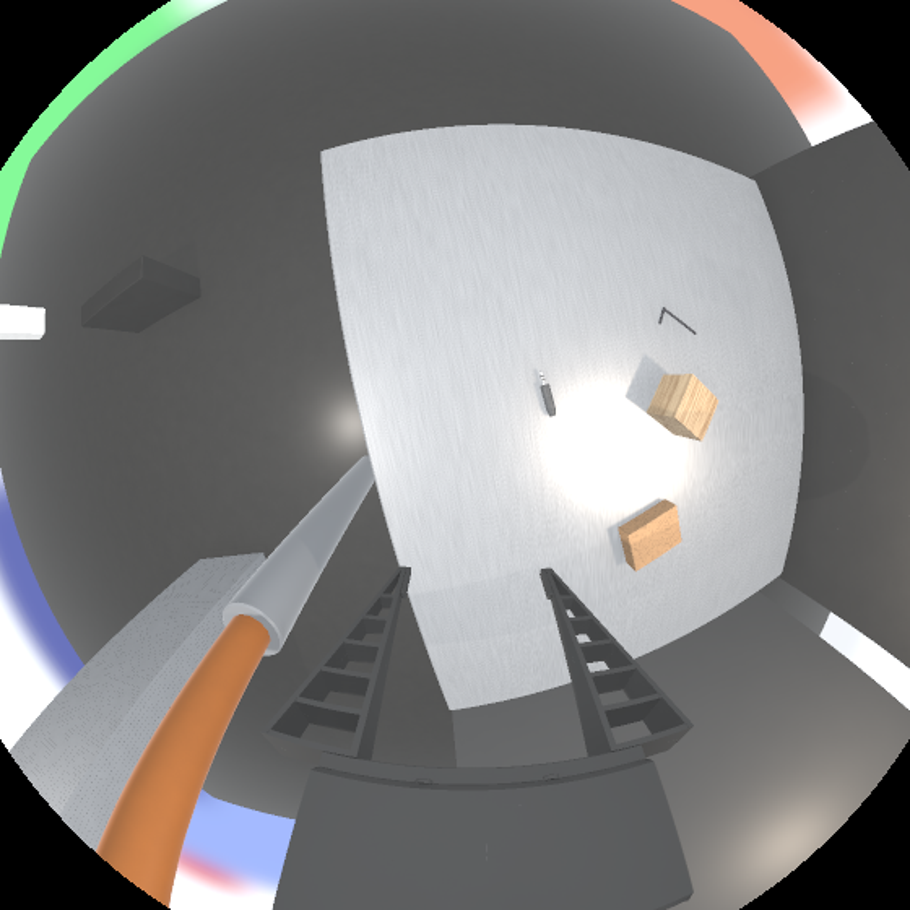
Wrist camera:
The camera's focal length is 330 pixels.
### With respect to the gripper, is the box at pixel (x=650, y=533) located on the left or on the right?
right

### With respect to the gripper, is the hex key located on the left or on the right?
right

### With respect to the gripper, is the cube at pixel (x=683, y=405) located on the left or on the right?
right

### With respect to the gripper, is the plug located on the left or on the right?
right

### With respect to the gripper, is the surface at (x=660, y=392) located on the left or on the right?
right

### With respect to the gripper, is the surface at (x=509, y=160) located on the left or on the right?
right

### Along the viewing direction, how far away is the plug? Use cm.
30.6

